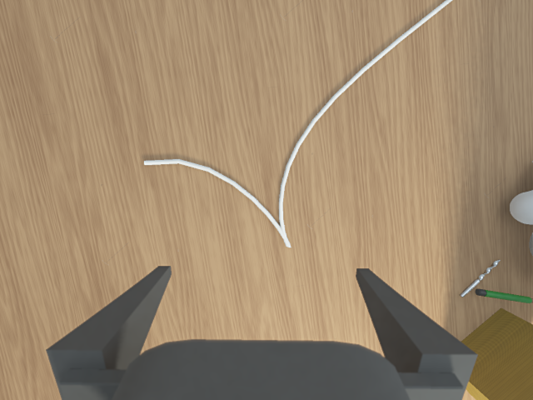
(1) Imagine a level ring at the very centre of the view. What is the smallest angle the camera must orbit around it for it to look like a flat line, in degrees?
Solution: 80 degrees
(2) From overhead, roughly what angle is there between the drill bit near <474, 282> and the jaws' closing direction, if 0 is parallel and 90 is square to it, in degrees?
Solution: 43 degrees
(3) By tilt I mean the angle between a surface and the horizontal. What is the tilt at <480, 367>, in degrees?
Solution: 90 degrees
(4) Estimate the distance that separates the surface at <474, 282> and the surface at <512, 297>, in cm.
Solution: 5 cm
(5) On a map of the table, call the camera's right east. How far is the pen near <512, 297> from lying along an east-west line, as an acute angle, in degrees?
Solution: 12 degrees
